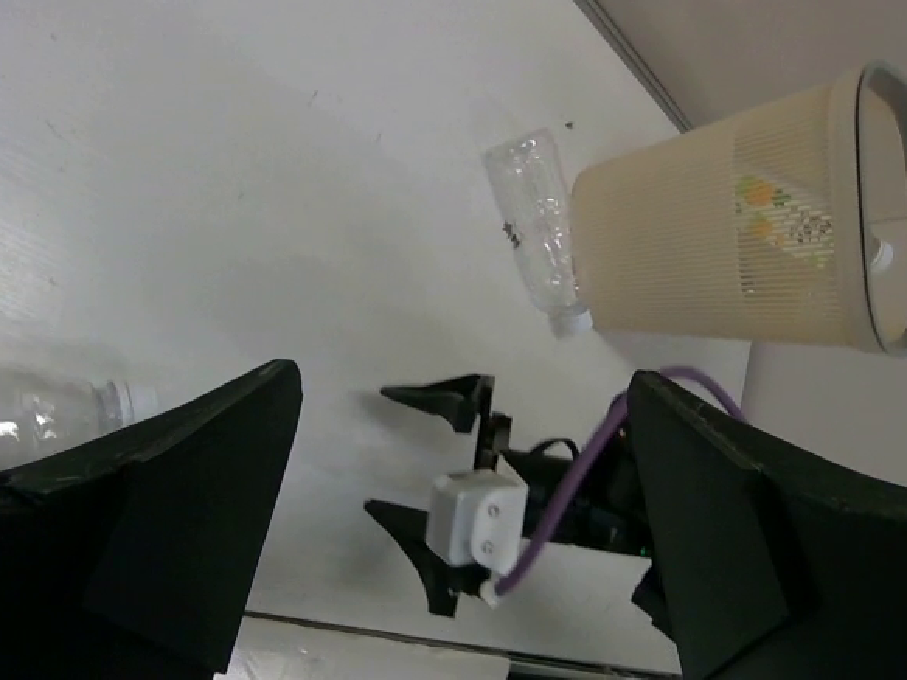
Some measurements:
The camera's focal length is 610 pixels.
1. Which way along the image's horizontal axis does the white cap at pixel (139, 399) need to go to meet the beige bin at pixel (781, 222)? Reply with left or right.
Right
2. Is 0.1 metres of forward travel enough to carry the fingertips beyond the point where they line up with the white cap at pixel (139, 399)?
Nope
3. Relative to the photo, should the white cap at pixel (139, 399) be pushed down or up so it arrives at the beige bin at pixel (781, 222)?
Up
